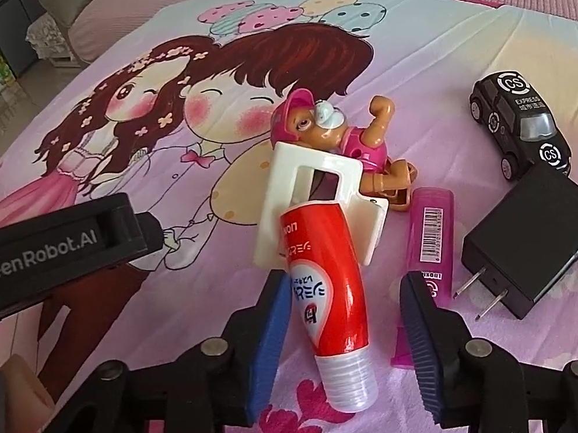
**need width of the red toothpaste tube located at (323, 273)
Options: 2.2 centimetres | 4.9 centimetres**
2.2 centimetres

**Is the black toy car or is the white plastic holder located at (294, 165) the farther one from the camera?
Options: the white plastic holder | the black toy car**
the black toy car

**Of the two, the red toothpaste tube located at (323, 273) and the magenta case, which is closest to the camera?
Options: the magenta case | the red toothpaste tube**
the red toothpaste tube

